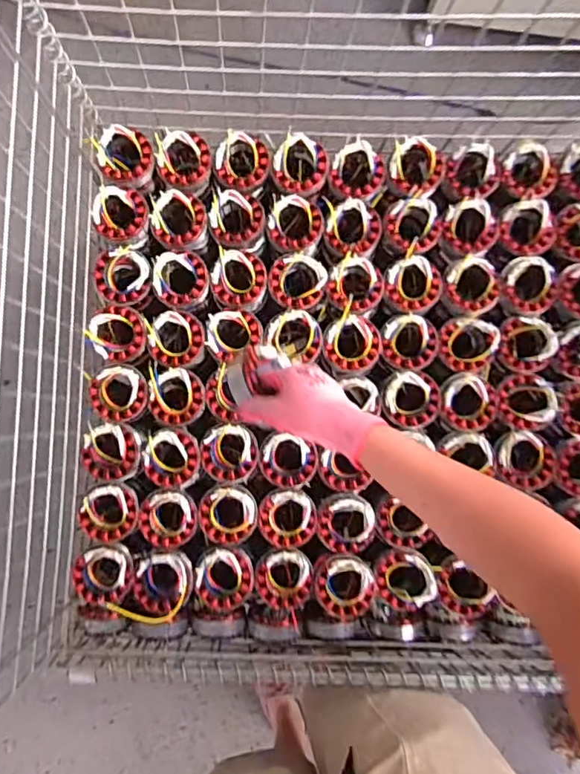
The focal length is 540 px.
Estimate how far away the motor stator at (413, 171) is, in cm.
84.6
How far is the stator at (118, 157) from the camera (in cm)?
83.6
